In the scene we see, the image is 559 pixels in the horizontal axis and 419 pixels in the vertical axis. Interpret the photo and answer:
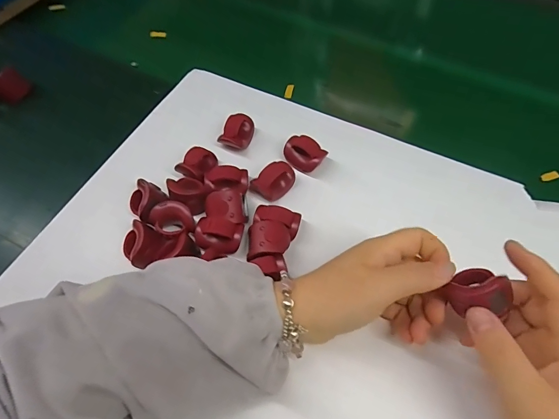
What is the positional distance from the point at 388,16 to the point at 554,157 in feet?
2.453

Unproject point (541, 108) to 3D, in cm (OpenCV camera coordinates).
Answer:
(87.4, -33.7, 122.2)

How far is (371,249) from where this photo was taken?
0.846 ft

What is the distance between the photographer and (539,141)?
1.255m

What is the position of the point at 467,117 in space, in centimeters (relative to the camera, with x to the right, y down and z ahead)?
(71.8, -35.1, 140.4)

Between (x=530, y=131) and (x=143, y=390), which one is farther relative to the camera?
(x=530, y=131)

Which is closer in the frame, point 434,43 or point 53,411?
point 53,411

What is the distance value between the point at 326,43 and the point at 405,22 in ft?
1.004

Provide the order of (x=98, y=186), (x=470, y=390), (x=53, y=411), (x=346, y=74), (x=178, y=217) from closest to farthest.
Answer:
(x=53, y=411), (x=470, y=390), (x=178, y=217), (x=98, y=186), (x=346, y=74)

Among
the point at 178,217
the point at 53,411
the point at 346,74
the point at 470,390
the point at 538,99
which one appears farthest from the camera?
the point at 346,74

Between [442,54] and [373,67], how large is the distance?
25.7 centimetres

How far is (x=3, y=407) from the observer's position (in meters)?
0.204

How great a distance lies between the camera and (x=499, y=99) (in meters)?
1.302

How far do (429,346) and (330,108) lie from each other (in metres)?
1.441

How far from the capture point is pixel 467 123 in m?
1.410

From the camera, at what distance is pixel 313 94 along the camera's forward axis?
159.4cm

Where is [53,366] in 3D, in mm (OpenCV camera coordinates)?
(-133, 92, 216)

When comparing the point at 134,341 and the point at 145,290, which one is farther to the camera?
the point at 145,290

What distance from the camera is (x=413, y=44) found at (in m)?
1.351

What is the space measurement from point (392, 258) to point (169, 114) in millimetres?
315

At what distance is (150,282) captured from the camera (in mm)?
248

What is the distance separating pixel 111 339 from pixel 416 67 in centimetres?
148.2

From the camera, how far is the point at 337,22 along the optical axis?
1.404 metres
